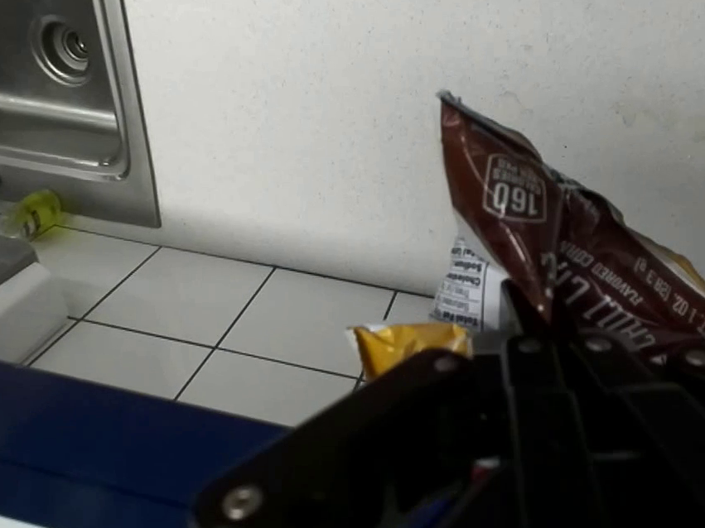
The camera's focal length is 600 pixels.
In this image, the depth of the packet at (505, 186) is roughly 15.1cm.
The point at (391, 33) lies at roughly 74.5cm from the camera.
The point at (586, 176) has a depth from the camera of 76.6cm.
